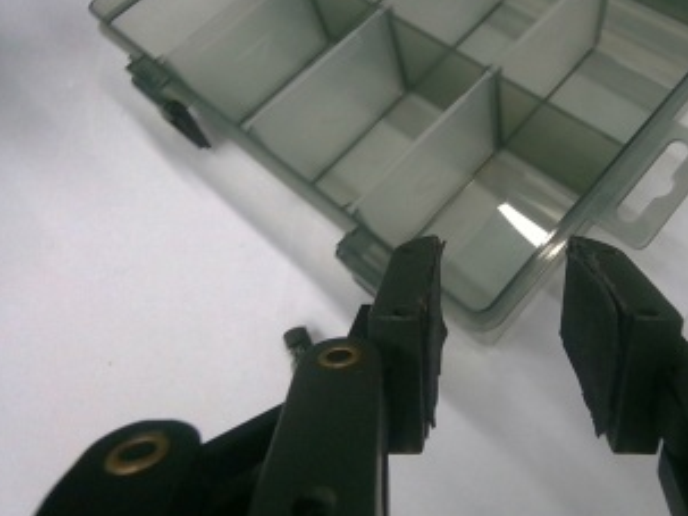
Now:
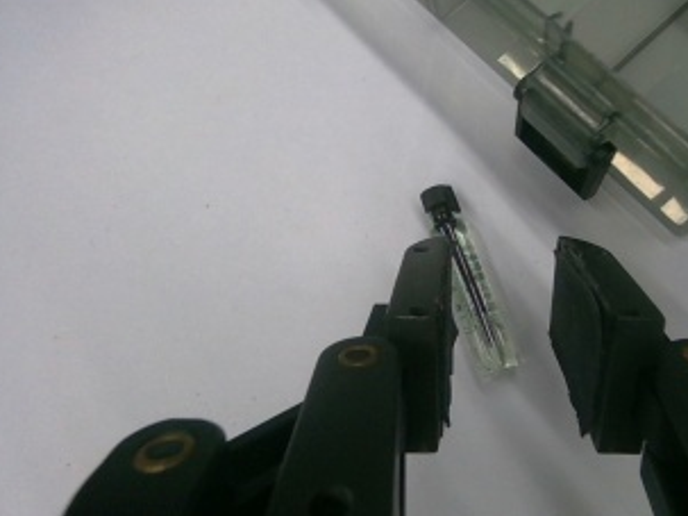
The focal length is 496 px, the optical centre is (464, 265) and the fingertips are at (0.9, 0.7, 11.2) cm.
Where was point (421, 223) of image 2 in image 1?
[286, 358]
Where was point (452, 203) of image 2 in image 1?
[307, 341]
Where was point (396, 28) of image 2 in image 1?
[265, 203]
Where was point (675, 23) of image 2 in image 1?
[474, 180]
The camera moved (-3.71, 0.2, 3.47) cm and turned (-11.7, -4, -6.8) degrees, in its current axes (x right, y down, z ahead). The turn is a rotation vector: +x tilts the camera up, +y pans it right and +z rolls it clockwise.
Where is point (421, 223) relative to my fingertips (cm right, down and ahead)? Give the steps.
Match in image 1: (286, 358)
Lens distortion: small
Without the rotation = (286, 358) rotated by (11.7, 4, 6.8) degrees = (323, 236)
Parallax in x = 323 - 421 = -98 px
Pixels from centre = 323 - 464 = -141 px
Depth = (focal length * move right - pixels from centre * move ahead) / parallax = (496 * (-3.71) - (-141) * 3.47) / (-98) = (-1840.16 - (-489.27)) / (-98) = -1350.89 / (-98) = 13.8 cm
Right of the camera = (x - centre x) * depth / focal length = (421 - 464) * 13.8 / 496 = -1.2 cm
Down from the camera = (y - centre y) * depth / focal length = (223 - 265) * 13.8 / 496 = -1.2 cm
Offset = (right, down, depth) - fingertips = (-1.2, -1.2, 13.8) - (0.9, 0.7, 11.2) = (-2.1, -1.9, 2.6) cm
Between the fingers? no
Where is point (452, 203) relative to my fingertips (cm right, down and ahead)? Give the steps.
Match in image 1: (307, 341)
Lens distortion: small
Without the rotation = (307, 341) rotated by (11.7, 4, 6.8) degrees = (344, 222)
Parallax in x = 344 - 452 = -108 px
Pixels from centre = 344 - 464 = -120 px
Depth = (focal length * move right - pixels from centre * move ahead) / parallax = (496 * (-3.71) - (-120) * 3.47) / (-108) = (-1840.16 - (-416.4)) / (-108) = -1423.76 / (-108) = 13.2 cm
Right of the camera = (x - centre x) * depth / focal length = (452 - 464) * 13.2 / 496 = -0.3 cm
Down from the camera = (y - centre y) * depth / focal length = (203 - 265) * 13.2 / 496 = -1.6 cm
Offset = (right, down, depth) - fingertips = (-0.3, -1.6, 13.2) - (0.9, 0.7, 11.2) = (-1.2, -2.3, 2.0) cm
Between the fingers? no
